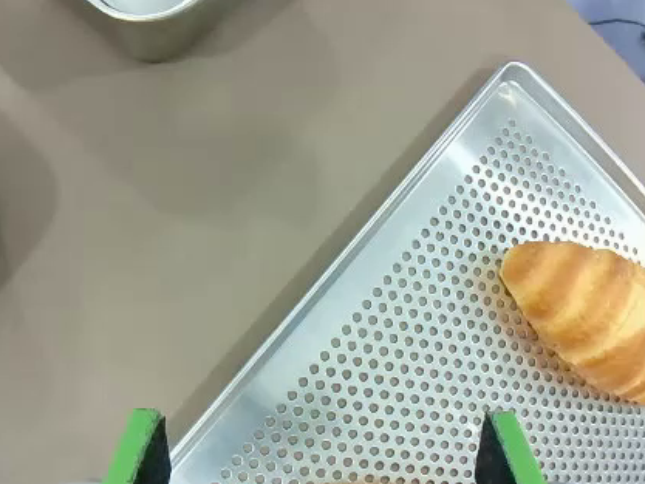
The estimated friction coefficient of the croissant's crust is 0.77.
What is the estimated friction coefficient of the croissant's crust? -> 0.77
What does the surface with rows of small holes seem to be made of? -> Silvery metal
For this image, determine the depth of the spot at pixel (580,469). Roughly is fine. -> 279 millimeters
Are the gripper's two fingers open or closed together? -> Open, spread apart
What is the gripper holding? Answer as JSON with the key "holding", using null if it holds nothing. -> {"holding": null}
